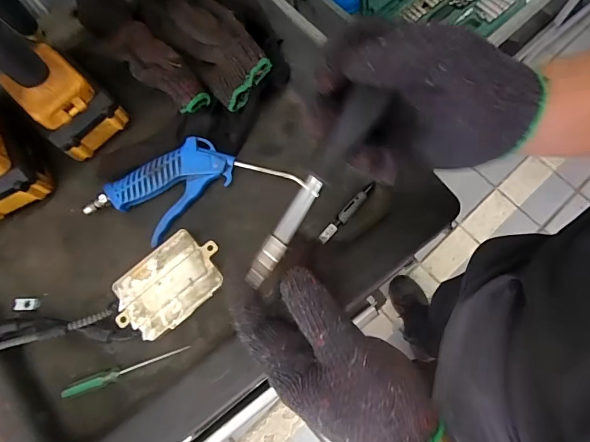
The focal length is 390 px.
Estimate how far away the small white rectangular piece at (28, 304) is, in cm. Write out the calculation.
Edge pixels: (13, 305), (40, 305)
Actual size parallel to the image plane ≈ 2.8 cm
Size in the image = 40 - 13 = 27 px
Depth = focal length * actual size / size in the image = 390 * 2.8 / 27 = 40.4 cm
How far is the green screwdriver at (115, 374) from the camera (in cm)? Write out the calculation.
Edge pixels: (61, 393), (189, 349)
Actual size parallel to the image plane ≈ 12.9 cm
Size in the image = sqrt((189 - 61)^2 + (393 - 349)^2) = 135 px
Depth = focal length * actual size / size in the image = 390 * 12.9 / 135 = 37.3 cm
